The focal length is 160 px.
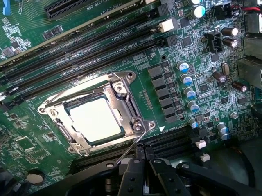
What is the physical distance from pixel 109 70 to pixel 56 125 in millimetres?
83

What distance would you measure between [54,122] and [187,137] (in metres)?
0.136

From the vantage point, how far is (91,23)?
122 millimetres

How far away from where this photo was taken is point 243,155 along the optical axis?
0.159 m

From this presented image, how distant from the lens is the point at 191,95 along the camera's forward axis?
0.142 meters

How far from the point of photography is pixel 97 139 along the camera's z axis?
165 millimetres

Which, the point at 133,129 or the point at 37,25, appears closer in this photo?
the point at 37,25

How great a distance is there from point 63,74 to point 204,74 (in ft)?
0.406

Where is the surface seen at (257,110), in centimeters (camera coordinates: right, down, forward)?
(12.2, 1.0, 15.3)

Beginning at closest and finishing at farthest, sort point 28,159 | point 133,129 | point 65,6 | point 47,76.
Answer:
point 65,6 → point 47,76 → point 133,129 → point 28,159

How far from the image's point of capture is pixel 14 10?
12.0 cm

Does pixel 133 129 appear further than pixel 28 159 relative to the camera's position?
No

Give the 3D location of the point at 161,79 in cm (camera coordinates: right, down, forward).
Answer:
(2.6, -1.8, 13.7)

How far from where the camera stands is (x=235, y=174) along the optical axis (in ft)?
0.512

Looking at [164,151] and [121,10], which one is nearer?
[121,10]

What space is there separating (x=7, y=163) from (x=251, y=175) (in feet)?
0.861

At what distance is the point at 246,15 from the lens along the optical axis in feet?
0.394

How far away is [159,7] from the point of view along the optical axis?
0.103 meters

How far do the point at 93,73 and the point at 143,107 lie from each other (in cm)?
5.7

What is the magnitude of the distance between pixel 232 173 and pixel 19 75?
0.727ft

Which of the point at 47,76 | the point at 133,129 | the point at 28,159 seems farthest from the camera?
the point at 28,159

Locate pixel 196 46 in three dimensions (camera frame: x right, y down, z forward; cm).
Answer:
(5.4, -4.3, 13.2)

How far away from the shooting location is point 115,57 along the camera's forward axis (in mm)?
133
